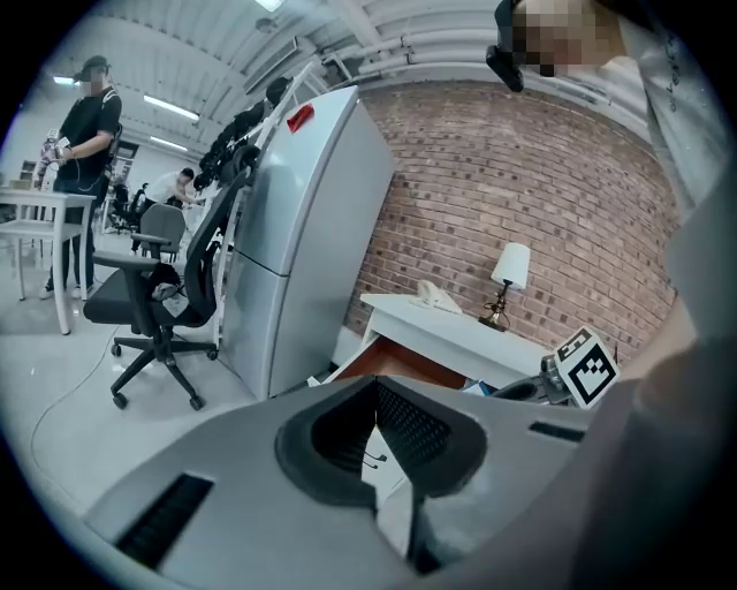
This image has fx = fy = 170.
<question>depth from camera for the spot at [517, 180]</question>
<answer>67.8 cm.</answer>
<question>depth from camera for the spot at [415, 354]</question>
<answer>51.7 cm.</answer>
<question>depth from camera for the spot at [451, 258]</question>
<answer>86.3 cm.</answer>
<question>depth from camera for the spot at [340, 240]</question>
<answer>78.9 cm.</answer>
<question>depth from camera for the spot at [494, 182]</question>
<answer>73.9 cm.</answer>
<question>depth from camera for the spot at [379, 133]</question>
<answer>69.2 cm.</answer>
